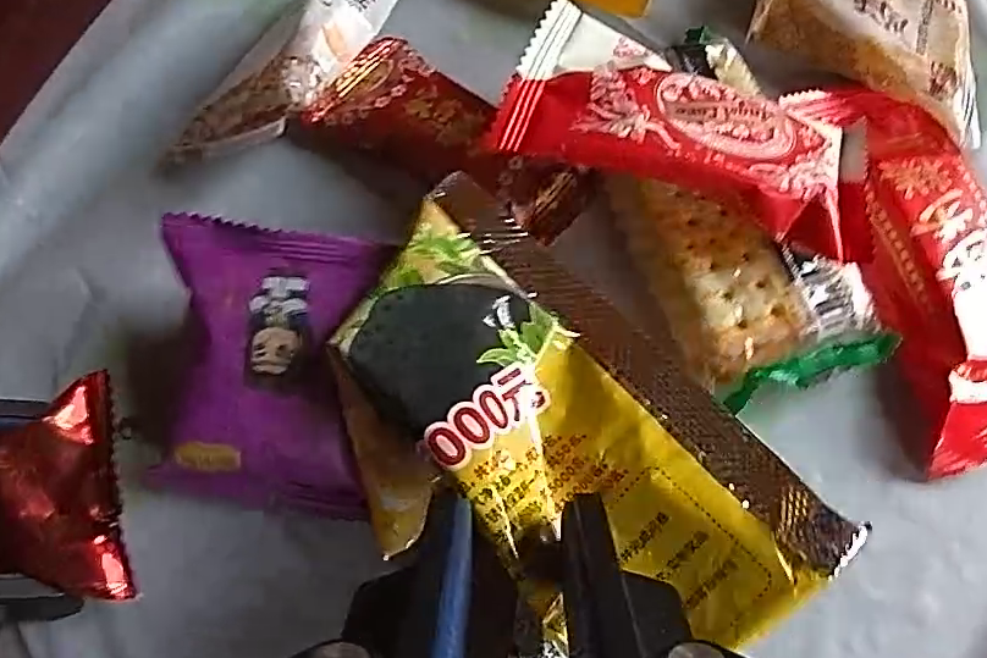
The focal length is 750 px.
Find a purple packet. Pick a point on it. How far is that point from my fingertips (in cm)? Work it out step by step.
Where the fingertips would meet: pixel (516, 525), depth ≈ 12.9 cm
Purple packet: pixel (254, 433), depth ≈ 14.4 cm
Forward = object depth - fingertip depth = 14.4 - 12.9 = 1.5 cm
Right of the fingertips ≈ -5.2 cm
Down from the fingertips ≈ -1.3 cm
Total distance = √(forward² + right² + down²) = √(1.5² + (-5.2)² + (-1.3)²) = 5.6 cm
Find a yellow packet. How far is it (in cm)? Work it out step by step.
Location: (478, 344)
Edge pixels: (492, 543), (665, 349)
Size in pixels = √((665 - 492)² + (543 - 349)²) = 260 px
Actual size ≈ 4.7 cm
Depth = focal length × actual size / size in pixels = 750 × 4.7 / 260 = 13.6 cm
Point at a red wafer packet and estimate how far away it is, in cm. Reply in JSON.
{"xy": [586, 97], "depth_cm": 16.8}
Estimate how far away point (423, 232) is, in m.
0.148
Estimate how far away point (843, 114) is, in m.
0.196
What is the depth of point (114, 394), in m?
0.169
